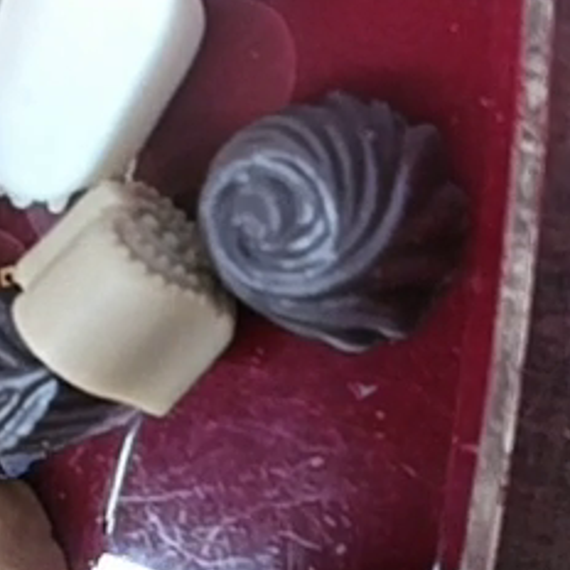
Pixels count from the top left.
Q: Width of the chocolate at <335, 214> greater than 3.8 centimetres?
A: No.
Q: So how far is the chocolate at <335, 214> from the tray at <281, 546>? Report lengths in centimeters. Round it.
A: Approximately 5 centimetres.
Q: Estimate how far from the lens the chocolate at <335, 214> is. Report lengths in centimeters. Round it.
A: Approximately 8 centimetres.
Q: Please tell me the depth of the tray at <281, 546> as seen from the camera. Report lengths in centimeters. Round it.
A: Approximately 10 centimetres.
